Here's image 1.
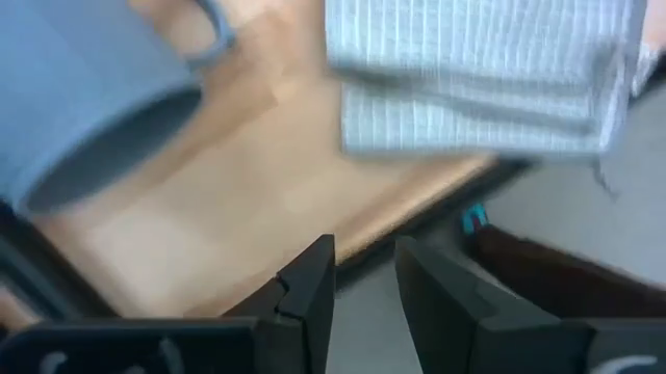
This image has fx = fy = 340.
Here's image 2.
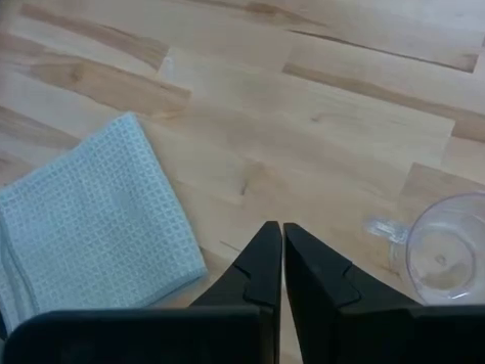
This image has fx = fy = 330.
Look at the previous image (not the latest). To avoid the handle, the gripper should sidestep right.
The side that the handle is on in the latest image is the right.
